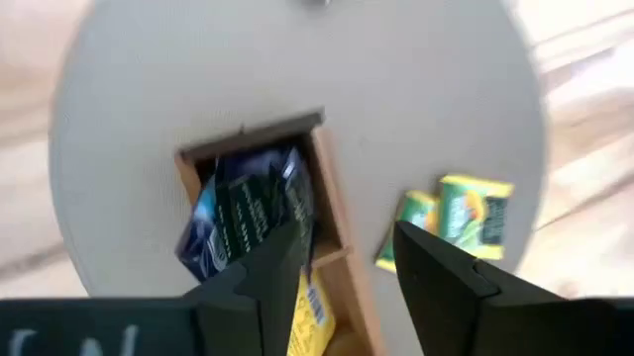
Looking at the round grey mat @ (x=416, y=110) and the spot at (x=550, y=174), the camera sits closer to the round grey mat @ (x=416, y=110).
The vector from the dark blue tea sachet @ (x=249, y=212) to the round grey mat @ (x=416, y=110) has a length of 15.8 centimeters.
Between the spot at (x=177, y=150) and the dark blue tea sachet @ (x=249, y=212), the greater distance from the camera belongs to the spot at (x=177, y=150).
